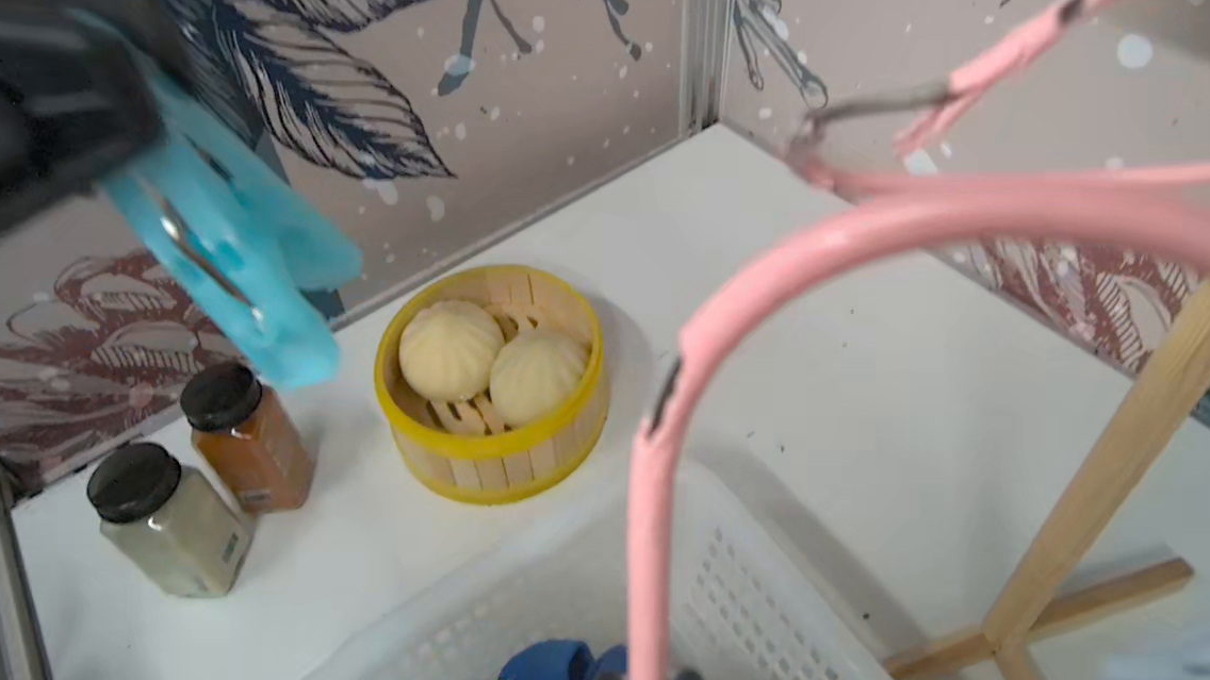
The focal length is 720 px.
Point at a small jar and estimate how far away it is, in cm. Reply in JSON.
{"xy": [164, 511], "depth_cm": 40.8}
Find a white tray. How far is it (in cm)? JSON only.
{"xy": [761, 635], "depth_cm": 37.2}
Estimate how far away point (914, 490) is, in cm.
51.3
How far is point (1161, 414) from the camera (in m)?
0.287
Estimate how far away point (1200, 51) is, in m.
0.502
